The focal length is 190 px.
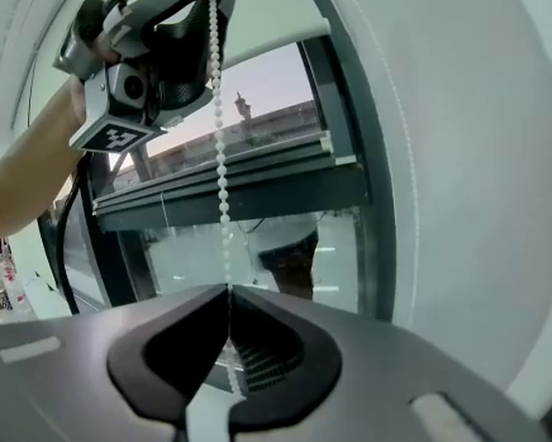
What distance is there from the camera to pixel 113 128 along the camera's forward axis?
0.099 meters

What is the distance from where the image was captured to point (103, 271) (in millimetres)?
548

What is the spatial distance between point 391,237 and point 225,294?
0.978 feet

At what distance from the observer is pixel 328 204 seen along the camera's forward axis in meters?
0.330

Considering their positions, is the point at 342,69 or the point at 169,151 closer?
the point at 342,69

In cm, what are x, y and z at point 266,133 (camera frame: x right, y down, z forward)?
(-1.4, -16.2, 33.5)

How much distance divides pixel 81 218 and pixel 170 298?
78.3 centimetres

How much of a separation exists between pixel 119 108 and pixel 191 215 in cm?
32.5

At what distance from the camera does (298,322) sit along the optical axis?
0.237 ft

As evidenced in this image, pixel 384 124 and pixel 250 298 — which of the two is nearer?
pixel 250 298

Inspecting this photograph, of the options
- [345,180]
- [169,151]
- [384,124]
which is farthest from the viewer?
[169,151]

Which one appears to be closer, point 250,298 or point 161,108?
point 250,298

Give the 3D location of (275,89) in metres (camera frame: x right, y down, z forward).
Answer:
(0.008, -0.244, 0.310)

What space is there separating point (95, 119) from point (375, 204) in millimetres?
374

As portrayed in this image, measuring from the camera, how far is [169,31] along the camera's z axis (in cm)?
9.2

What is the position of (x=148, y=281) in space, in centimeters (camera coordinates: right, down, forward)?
(-54.3, 28.7, 71.4)

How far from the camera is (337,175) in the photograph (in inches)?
12.25

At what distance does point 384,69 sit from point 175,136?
442mm

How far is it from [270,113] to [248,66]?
113 millimetres

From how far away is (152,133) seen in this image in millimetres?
131

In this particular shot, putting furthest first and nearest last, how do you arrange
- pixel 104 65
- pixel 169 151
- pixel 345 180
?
1. pixel 169 151
2. pixel 345 180
3. pixel 104 65

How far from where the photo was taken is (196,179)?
14.58 inches

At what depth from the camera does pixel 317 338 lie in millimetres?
63
